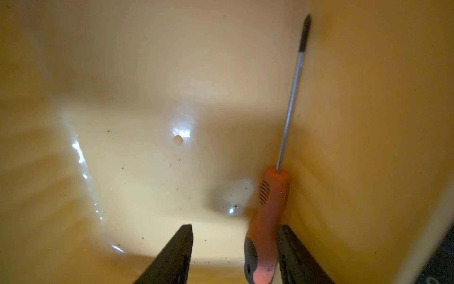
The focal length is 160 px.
**Question:** Sideways and up-down adjustment to point the claw at the screwdriver? Answer in inches.
**Answer:** 0.8 right; 0.6 down

